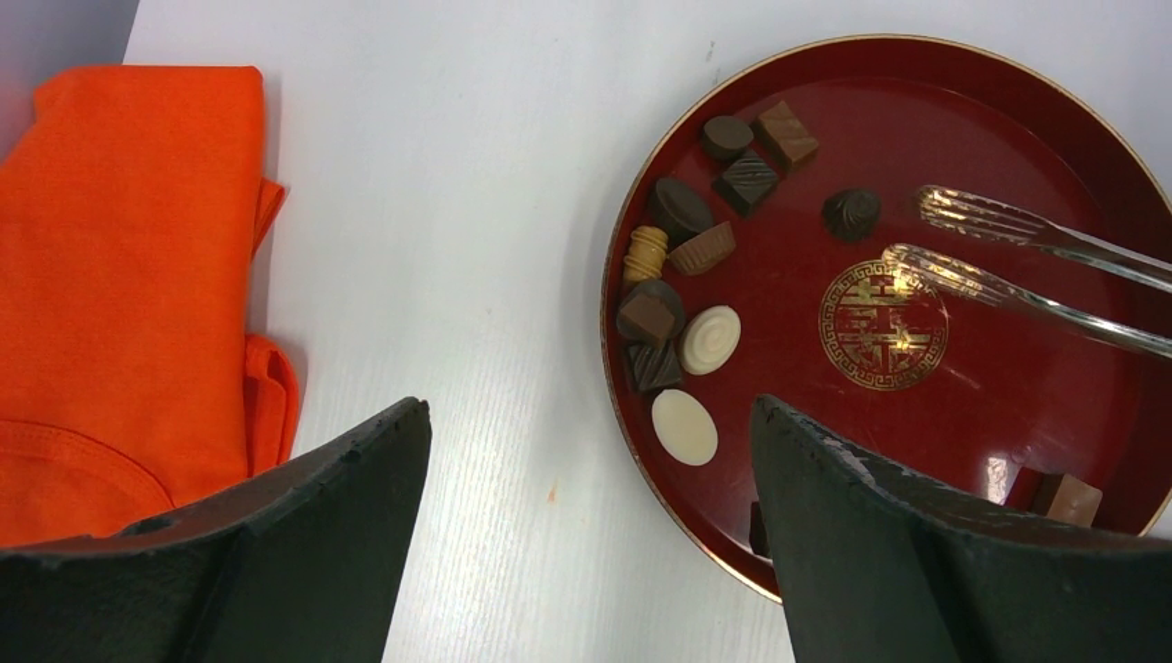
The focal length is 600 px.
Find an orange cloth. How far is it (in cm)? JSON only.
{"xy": [140, 203], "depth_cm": 30.5}
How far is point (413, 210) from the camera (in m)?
0.325
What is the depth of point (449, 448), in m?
0.312
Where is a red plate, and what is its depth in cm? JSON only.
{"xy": [1006, 394], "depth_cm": 31.3}
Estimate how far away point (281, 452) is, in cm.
30.9
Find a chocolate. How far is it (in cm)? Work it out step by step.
Location: (747, 183)
Endpoints: (727, 202), (766, 163)
Size in pixels = sqrt((766 - 727)^2 + (202 - 163)^2) = 55 px
True size: about 2.8 cm
Distance = focal length * true size / size in pixels = 600 * 2.8 / 55 = 30.5 cm
